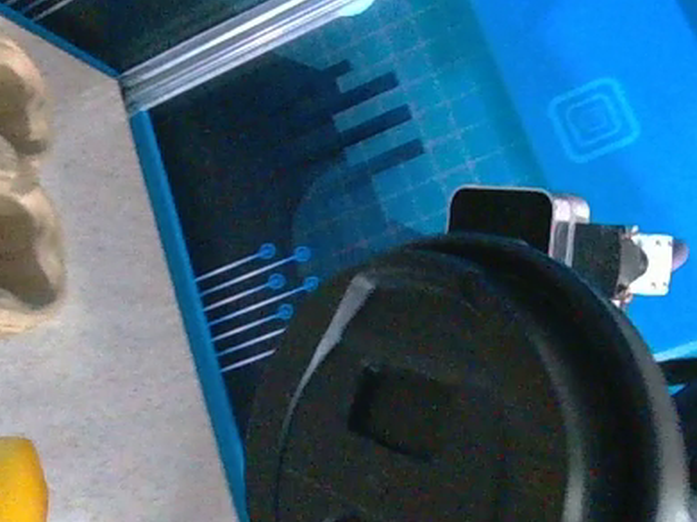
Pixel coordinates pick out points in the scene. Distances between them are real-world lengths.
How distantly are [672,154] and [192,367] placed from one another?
534mm

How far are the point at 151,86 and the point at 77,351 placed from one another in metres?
0.399

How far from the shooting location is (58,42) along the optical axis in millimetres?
713

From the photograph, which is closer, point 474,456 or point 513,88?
point 474,456

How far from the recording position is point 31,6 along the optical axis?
687 millimetres

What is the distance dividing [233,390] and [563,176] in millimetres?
431

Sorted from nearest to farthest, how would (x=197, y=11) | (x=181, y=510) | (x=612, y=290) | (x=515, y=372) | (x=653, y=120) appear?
(x=515, y=372) → (x=612, y=290) → (x=181, y=510) → (x=653, y=120) → (x=197, y=11)

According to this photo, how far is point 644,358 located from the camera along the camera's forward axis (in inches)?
4.51

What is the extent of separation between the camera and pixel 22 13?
691 millimetres

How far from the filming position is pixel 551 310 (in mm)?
120

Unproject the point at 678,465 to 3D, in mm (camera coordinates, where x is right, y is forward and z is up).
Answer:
(51, 109, -32)

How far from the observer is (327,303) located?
141 mm

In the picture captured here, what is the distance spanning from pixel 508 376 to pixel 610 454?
1.9 centimetres

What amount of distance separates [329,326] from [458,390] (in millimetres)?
32

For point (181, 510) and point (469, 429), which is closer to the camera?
point (469, 429)

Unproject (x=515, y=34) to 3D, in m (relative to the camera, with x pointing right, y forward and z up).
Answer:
(0.182, 0.740, 0.246)

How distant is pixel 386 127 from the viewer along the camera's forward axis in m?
0.775

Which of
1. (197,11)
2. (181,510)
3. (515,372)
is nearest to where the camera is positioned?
(515,372)

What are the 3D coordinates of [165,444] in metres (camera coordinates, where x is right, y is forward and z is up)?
(-0.165, 0.638, -0.165)

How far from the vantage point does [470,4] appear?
0.758 metres

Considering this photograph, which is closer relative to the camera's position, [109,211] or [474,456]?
[474,456]

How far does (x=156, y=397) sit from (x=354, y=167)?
324 millimetres

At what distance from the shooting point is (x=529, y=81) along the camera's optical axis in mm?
731
